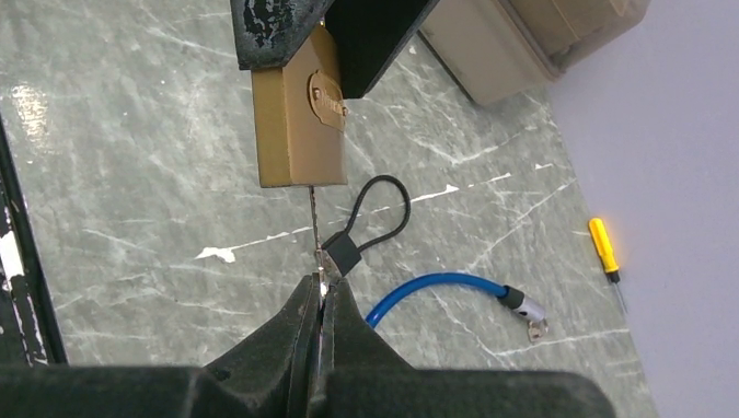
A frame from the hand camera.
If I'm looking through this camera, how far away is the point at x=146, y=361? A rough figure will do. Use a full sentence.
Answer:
The camera is separated from the point at x=146, y=361 by 33 centimeters.
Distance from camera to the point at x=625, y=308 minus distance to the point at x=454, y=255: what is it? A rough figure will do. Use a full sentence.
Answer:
Compared with the point at x=454, y=255, the point at x=625, y=308 is farther from the lens by 19 centimeters.
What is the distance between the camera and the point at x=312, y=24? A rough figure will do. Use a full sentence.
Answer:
The point at x=312, y=24 appears at a camera distance of 11 centimeters.
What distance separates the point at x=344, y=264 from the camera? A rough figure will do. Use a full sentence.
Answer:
The point at x=344, y=264 appears at a camera distance of 43 centimeters.
